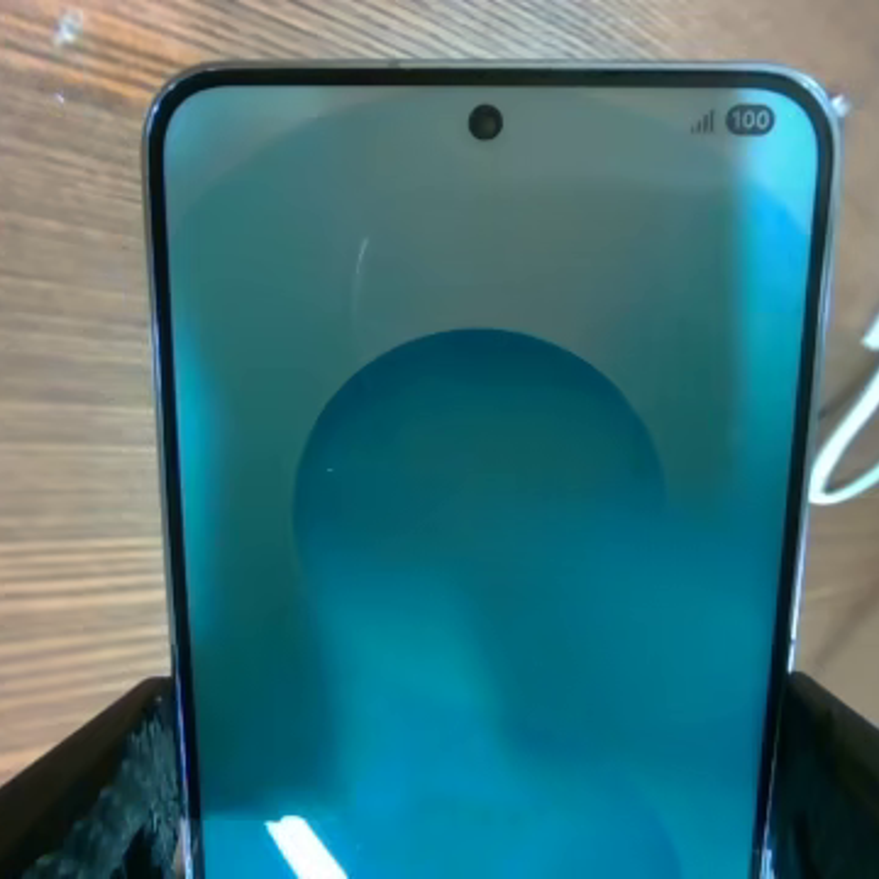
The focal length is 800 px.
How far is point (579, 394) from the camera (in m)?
0.08
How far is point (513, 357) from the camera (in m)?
0.08
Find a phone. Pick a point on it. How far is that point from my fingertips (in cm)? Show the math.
Where the fingertips would meet: pixel (468, 721), depth ~ 9.5 cm
Phone: pixel (487, 257), depth ~ 7.8 cm
Forward = object depth - fingertip depth = 7.8 - 9.5 = -1.7 cm
Right of the fingertips ~ 0.2 cm
Down from the fingertips ~ -5.2 cm
Straight-line distance = sqrt(forward**2 + right**2 + down**2) = sqrt((-1.7)**2 + 0.2**2 + (-5.2)**2) = 5.5 cm
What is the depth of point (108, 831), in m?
0.08
